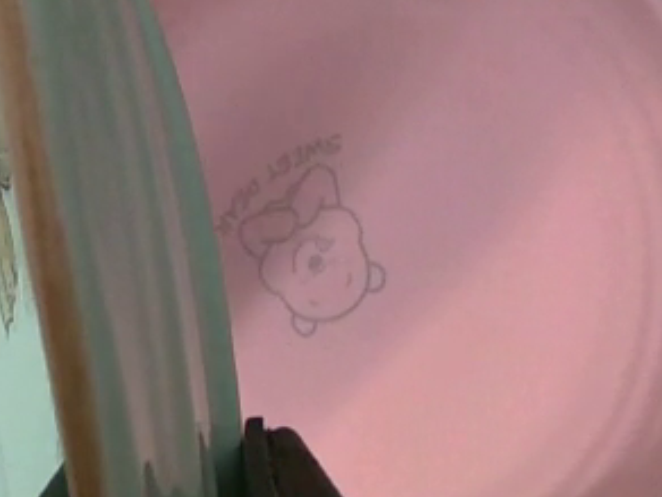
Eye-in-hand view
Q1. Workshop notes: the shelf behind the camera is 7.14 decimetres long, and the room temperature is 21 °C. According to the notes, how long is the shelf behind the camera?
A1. 7.14 decimetres

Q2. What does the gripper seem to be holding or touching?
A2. The mint green dish-like object

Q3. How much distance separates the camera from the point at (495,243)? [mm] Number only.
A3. 210

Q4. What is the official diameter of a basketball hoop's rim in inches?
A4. 18 inches

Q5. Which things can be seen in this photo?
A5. There is a pink dish with a bear drawing, a mint green dish-like object with a brown edge, and dark gripper tips.

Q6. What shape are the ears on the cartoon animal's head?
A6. The ears are small and rounded.

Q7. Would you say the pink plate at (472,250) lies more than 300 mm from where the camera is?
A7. Nope.

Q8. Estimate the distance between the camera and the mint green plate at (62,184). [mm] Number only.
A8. 64

